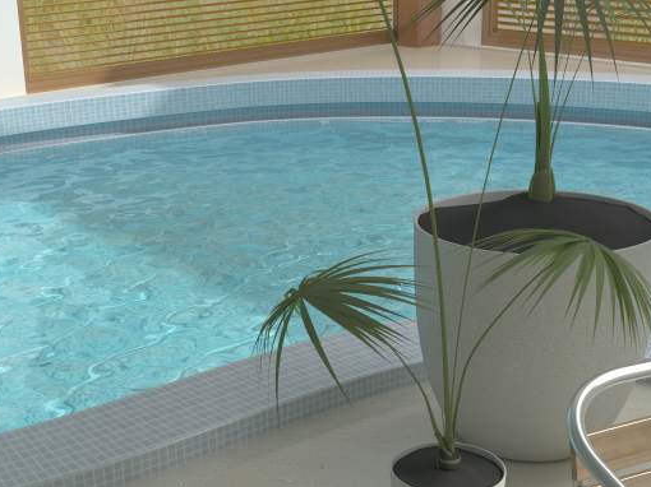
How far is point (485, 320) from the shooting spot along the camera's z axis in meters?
2.96

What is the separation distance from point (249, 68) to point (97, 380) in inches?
253

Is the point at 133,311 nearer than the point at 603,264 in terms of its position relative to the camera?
No

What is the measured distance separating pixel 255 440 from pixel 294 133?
5725 millimetres

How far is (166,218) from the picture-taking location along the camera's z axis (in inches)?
259

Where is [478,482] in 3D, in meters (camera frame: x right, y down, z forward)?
(0.32, 0.51, 2.42)

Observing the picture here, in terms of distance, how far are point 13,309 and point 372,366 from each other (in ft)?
7.23

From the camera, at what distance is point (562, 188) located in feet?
23.2

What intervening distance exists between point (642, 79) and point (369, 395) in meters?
5.80

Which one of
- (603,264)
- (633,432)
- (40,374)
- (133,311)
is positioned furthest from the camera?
(133,311)

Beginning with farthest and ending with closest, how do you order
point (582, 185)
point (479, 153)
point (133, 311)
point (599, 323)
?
1. point (479, 153)
2. point (582, 185)
3. point (133, 311)
4. point (599, 323)

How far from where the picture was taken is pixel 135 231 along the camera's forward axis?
6340mm

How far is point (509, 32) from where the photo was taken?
11454mm

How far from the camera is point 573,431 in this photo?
1816 mm

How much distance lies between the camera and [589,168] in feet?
24.7

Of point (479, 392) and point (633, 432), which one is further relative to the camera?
point (479, 392)

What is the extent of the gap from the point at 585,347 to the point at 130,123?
6564 millimetres

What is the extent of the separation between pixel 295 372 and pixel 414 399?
0.38 meters

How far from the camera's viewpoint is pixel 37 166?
796 cm

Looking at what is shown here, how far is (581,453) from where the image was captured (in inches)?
70.0

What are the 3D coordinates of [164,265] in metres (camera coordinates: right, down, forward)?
(-0.82, 0.11, 5.73)

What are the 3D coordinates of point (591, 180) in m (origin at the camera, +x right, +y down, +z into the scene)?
(1.63, -0.38, 7.23)

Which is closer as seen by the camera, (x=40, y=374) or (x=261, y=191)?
(x=40, y=374)
